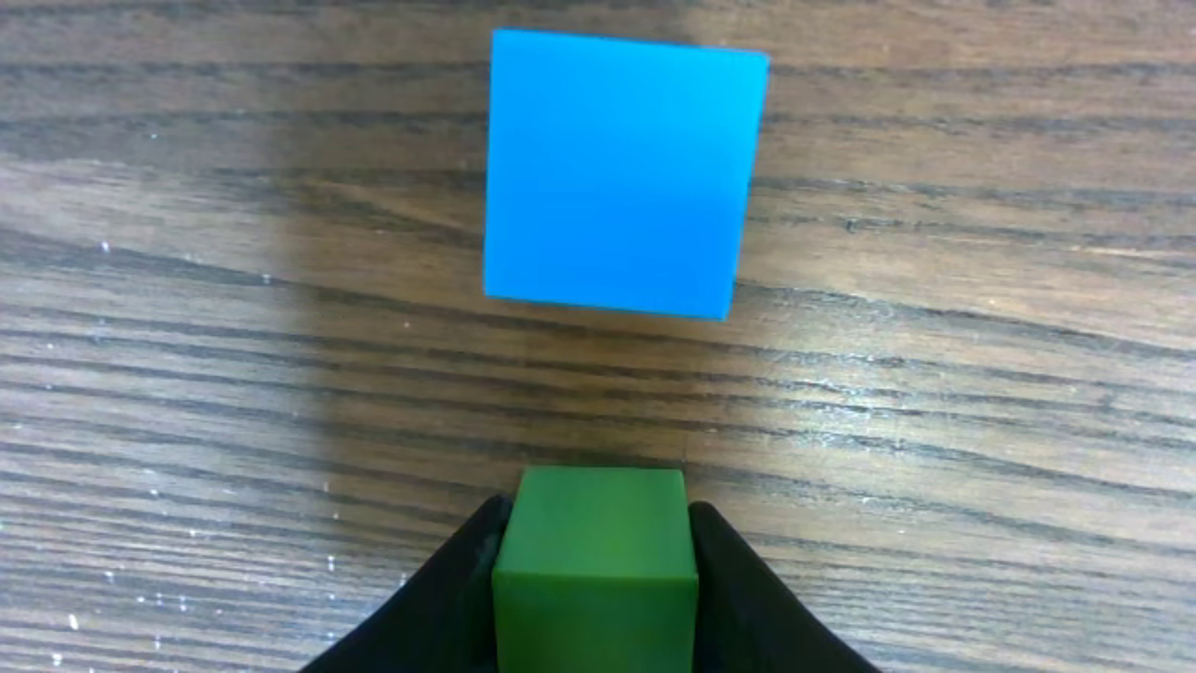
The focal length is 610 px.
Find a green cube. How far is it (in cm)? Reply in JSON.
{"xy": [595, 569], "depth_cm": 7.7}
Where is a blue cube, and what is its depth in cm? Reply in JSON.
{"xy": [625, 118], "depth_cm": 5.9}
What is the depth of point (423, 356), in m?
0.096
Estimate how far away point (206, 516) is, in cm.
10.7
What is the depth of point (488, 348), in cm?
9.5
